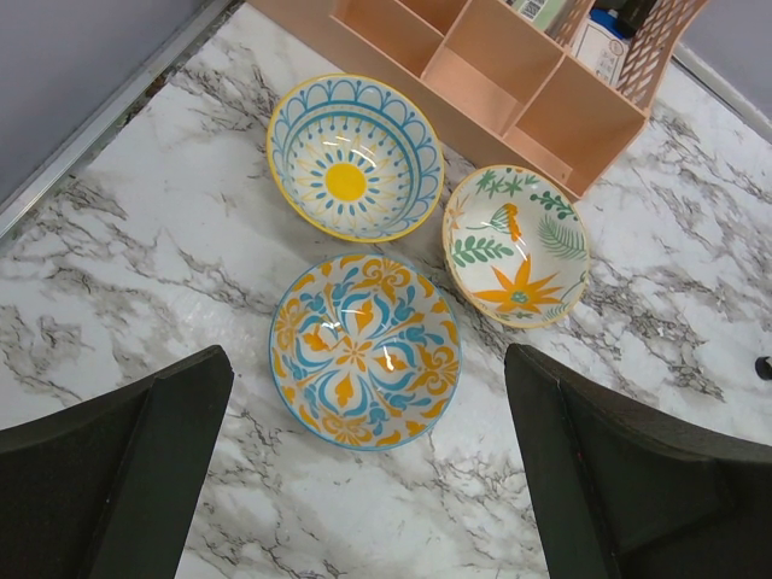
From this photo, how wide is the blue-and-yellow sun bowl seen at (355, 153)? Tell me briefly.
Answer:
Probably around 12.2cm.
